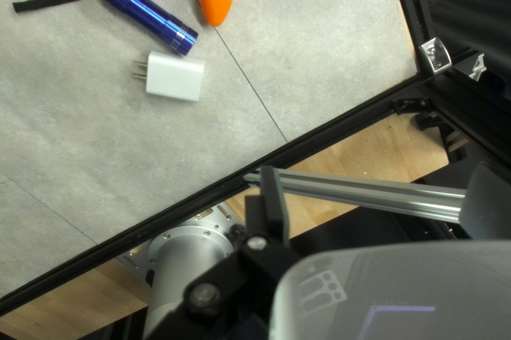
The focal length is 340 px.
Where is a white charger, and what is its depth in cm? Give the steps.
Location: (173, 77)
Edge pixels: (163, 95), (171, 55)
Span in pixels = √((171 − 163)² + (95 − 55)²) = 41 px
Physical span ≈ 3.9 cm
Depth = focal length × physical span ÷ span in pixels = 340 × 3.9 ÷ 41 = 32.3 cm
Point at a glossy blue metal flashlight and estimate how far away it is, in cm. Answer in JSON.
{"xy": [170, 34], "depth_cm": 30.8}
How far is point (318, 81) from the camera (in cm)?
36.4
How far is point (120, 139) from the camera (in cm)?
38.6
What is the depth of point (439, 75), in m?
0.351
